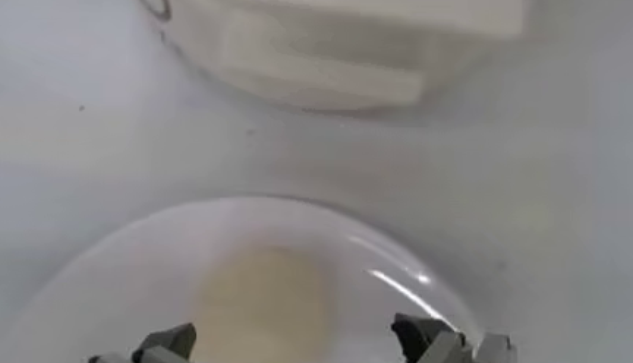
how far away is the point at 160,252 from the camera in this shot
Use mm. No need to be exact.

Approximately 283 mm.

Kindly provide the distance between the point at 236,334 and the point at 160,252. Use mm. No need to be exact.

Approximately 69 mm.

From the camera, how far is the point at 542,211 (mm)? No need to be exact.

Approximately 355 mm.

What's the distance to the point at 523,131 from the camera position (mm)? No need to be exact.

Approximately 366 mm.

What's the distance from my viewpoint to the point at 573,271 (mm)? No need to be exact.

Approximately 348 mm.

How far from the camera would you say the point at 145,312 is (mm)? No need to be exact.

Approximately 279 mm.

Next, the distance between the point at 542,211 and the point at 523,131. Use mm. No need to be exact.

Approximately 59 mm.

